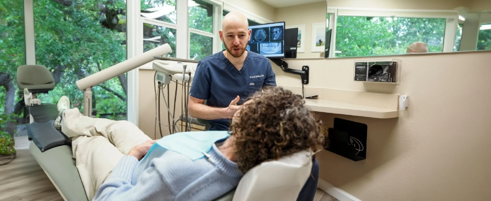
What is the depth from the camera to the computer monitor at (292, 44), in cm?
257.0
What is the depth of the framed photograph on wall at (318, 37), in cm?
246.9
